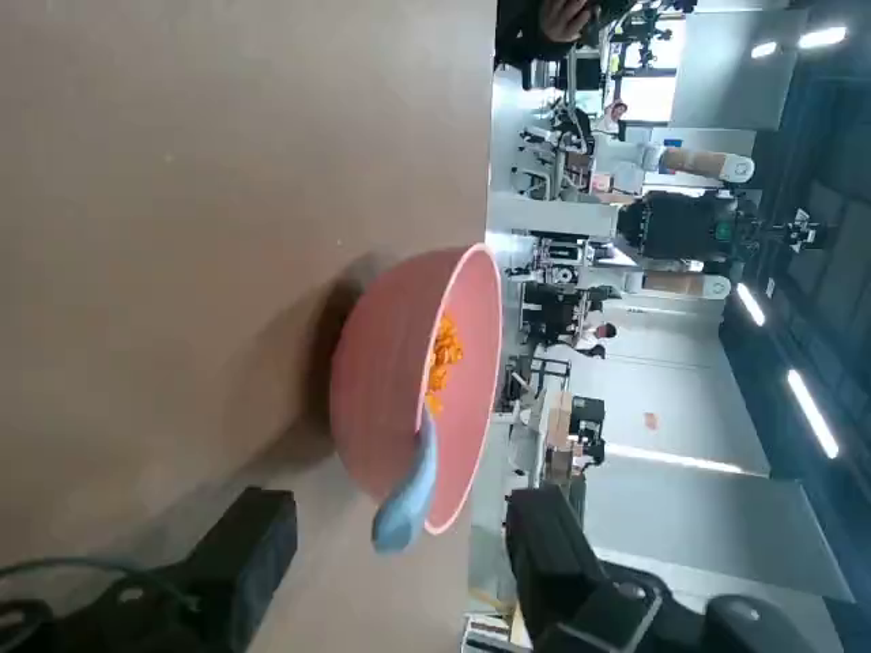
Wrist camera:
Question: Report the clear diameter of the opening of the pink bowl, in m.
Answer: 0.128

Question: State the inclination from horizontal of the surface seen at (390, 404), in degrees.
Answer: 73

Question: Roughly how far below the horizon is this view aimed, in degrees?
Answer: 16

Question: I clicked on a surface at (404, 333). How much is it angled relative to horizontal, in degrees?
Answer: 70

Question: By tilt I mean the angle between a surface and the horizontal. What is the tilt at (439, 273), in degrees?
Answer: 71

